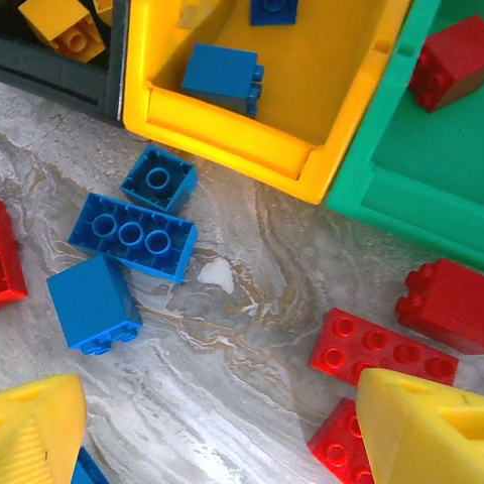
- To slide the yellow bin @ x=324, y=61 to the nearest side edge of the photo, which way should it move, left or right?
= right
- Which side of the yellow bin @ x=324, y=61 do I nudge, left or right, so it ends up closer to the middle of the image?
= right
